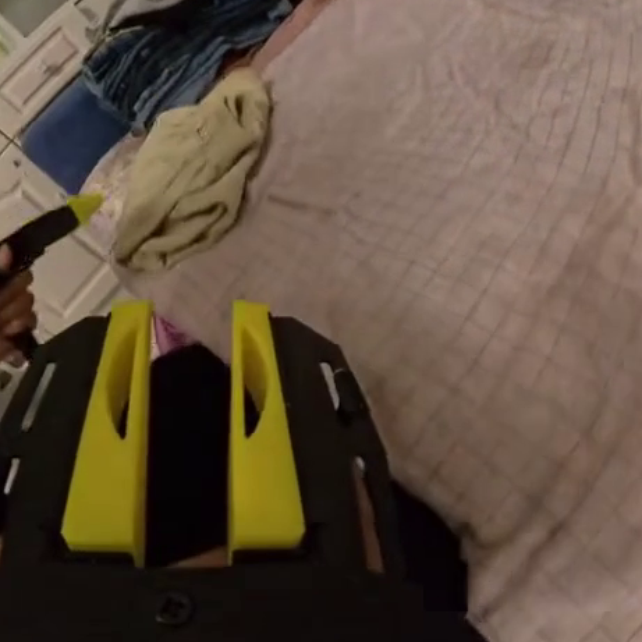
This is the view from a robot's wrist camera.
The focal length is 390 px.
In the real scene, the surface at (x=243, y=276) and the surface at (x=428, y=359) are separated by 23.2 centimeters, point to point.
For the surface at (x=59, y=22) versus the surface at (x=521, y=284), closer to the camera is the surface at (x=521, y=284).
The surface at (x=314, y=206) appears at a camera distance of 43.0 centimeters.
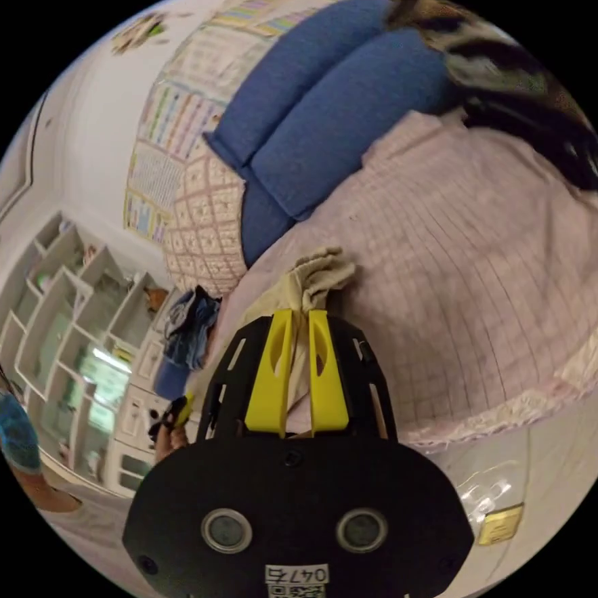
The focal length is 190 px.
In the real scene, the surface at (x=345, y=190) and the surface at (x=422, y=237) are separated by 44.9 centimeters, point to point.
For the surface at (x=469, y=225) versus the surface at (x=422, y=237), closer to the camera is the surface at (x=469, y=225).
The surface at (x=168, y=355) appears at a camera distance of 106.4 centimeters.
